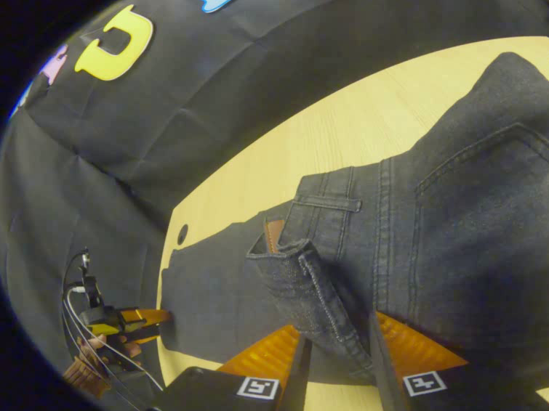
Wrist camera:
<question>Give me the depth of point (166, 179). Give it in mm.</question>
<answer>791</answer>
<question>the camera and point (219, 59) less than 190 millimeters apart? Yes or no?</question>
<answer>No.</answer>
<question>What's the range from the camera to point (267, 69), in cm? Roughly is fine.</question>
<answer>46</answer>
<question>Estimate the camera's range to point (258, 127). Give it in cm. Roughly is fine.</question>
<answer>60</answer>
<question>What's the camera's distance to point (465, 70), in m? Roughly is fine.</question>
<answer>0.20</answer>
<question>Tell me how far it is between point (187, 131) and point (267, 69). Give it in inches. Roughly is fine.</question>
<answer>12</answer>
